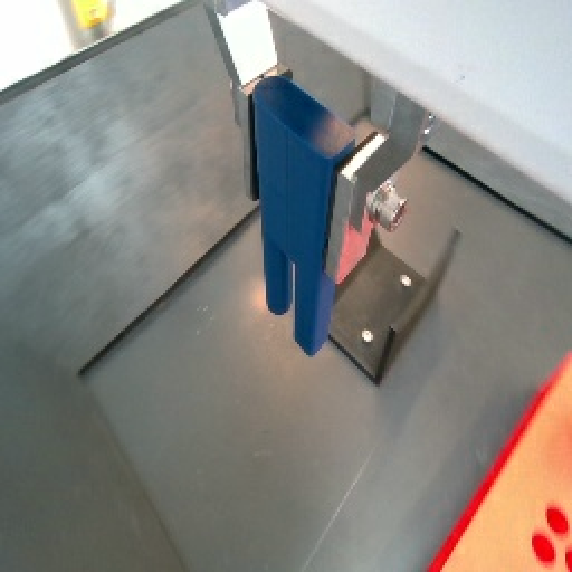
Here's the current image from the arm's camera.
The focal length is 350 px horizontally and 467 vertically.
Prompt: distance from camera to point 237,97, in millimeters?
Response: 129 mm

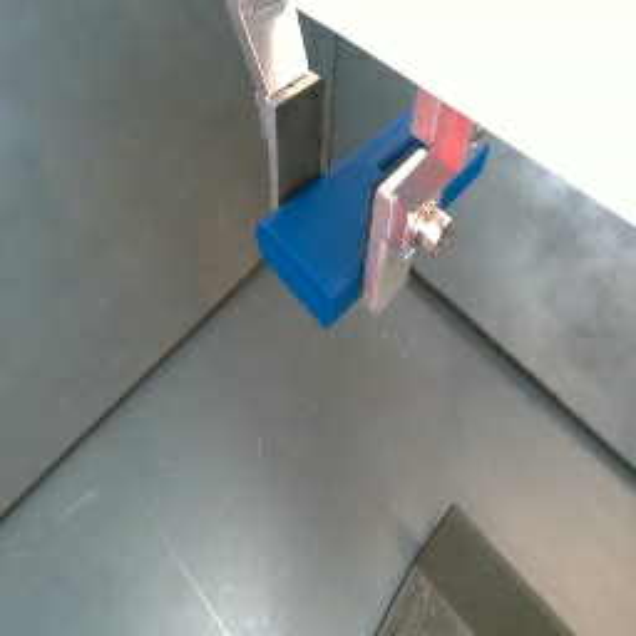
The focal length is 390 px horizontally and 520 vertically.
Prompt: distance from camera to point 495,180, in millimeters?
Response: 310 mm

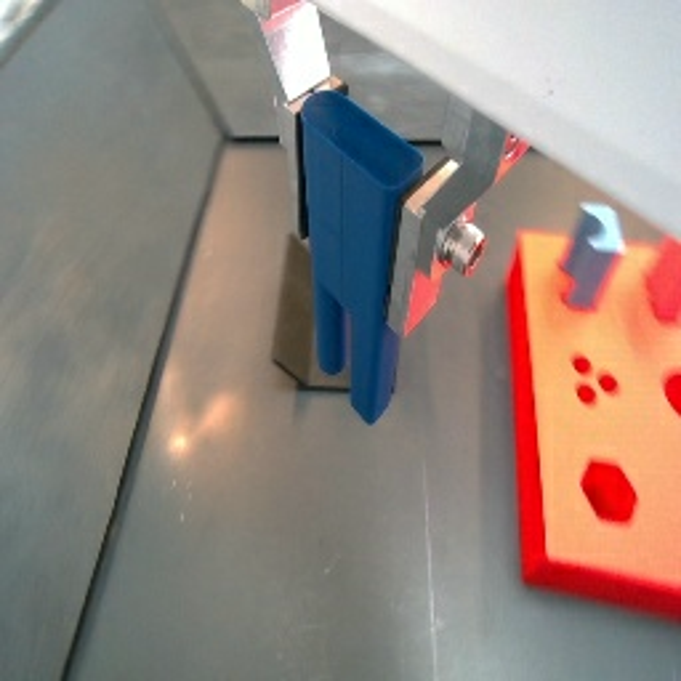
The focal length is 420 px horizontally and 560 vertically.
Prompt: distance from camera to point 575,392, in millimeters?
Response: 311 mm

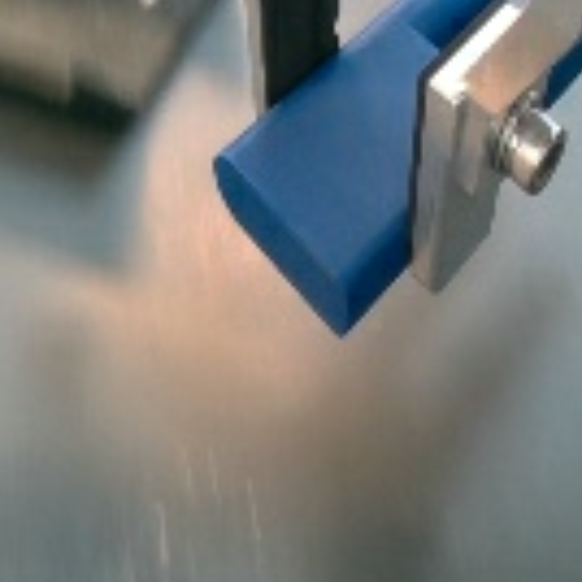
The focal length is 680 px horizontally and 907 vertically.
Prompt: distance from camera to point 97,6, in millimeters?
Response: 290 mm

